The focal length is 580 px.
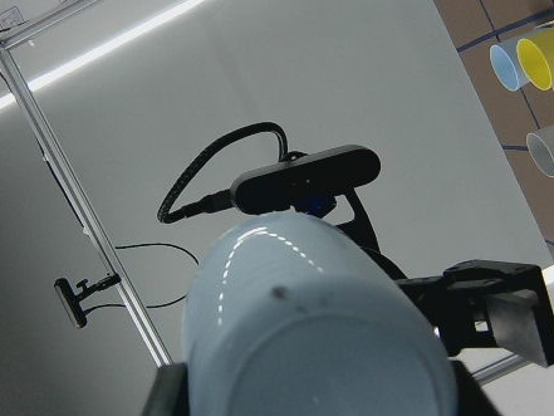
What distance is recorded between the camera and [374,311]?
0.126 meters

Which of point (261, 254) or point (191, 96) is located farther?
point (191, 96)

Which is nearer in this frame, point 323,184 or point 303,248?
point 303,248

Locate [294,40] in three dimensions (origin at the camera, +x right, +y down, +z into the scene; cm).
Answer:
(7.0, -66.8, 230.8)

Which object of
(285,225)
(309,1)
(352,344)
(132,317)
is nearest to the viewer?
(352,344)

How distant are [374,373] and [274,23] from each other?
230.1 cm

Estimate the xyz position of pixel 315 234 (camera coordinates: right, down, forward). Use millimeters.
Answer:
(11, 7, 166)

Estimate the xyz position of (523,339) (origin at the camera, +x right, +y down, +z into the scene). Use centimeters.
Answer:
(9.5, 5.1, 23.0)

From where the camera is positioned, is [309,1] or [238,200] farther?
[309,1]

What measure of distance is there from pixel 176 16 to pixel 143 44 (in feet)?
0.559

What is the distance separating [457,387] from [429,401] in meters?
0.013

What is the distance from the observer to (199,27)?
228.9 cm

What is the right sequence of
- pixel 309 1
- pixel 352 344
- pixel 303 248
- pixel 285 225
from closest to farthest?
pixel 352 344, pixel 303 248, pixel 285 225, pixel 309 1

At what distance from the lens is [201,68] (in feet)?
7.597

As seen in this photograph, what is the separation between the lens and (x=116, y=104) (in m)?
2.329

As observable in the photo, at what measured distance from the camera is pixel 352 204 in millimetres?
341

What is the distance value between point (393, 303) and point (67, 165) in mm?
1306

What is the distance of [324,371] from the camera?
12.6 cm

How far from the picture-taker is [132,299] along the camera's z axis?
4.492 feet

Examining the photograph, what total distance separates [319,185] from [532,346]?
0.150 m

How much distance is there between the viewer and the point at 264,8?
2284mm

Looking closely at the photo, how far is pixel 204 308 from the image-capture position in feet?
0.495
